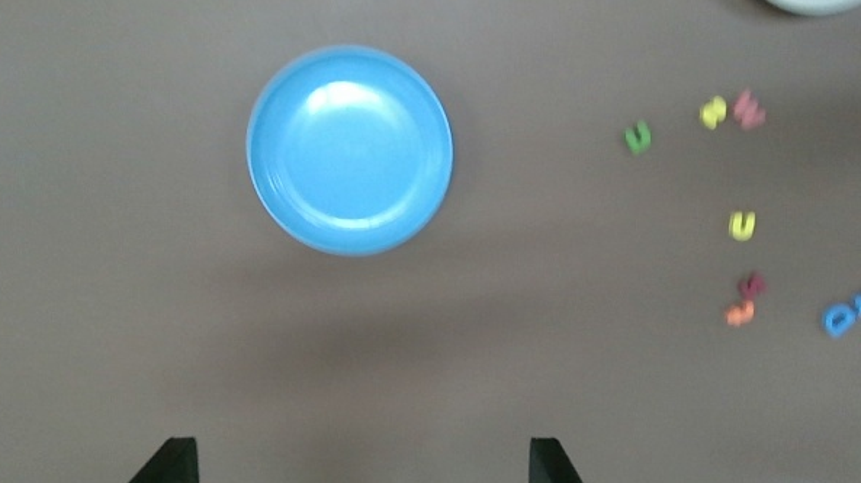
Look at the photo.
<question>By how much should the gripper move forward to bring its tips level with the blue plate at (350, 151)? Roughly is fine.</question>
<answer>41 centimetres</answer>
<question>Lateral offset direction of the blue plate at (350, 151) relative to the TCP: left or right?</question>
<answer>left</answer>
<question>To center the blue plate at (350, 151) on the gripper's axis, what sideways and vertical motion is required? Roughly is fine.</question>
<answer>4 centimetres left / 11 centimetres up</answer>
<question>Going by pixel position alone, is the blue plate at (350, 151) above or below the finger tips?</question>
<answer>above</answer>
